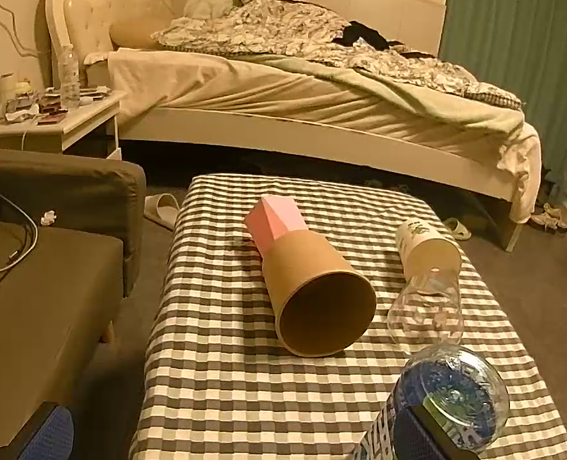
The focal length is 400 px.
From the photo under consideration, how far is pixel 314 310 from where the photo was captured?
359 mm

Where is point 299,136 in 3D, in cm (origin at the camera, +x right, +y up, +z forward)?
(6.7, 36.1, 149.4)

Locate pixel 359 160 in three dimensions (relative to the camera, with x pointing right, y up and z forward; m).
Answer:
(0.304, 0.278, 1.534)

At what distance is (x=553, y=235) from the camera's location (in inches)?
82.21

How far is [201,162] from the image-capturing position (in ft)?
5.905

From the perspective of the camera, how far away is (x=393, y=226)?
0.566 m

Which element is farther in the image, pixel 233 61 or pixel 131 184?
pixel 233 61

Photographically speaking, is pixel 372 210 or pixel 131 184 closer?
pixel 372 210

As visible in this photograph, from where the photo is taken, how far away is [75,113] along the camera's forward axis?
3.368 feet

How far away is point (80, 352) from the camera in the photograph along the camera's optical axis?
59.3 cm

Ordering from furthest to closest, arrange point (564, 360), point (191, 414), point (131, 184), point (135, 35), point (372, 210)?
point (135, 35) → point (564, 360) → point (131, 184) → point (372, 210) → point (191, 414)

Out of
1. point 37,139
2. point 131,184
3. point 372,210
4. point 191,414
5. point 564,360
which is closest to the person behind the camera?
point 191,414

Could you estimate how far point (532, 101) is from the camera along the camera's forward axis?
9.240ft

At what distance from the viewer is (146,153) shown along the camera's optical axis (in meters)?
1.716

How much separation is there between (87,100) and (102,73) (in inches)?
13.45

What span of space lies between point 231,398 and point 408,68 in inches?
63.10

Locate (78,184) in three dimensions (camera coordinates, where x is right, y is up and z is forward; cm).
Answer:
(-43.9, 11.3, 77.3)

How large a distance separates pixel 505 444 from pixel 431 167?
4.607 ft

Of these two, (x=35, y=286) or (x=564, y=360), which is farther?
(x=564, y=360)

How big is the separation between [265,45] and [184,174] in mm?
685

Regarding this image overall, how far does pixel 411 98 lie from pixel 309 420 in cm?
139.8

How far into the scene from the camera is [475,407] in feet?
0.588

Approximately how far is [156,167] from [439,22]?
2.385 m
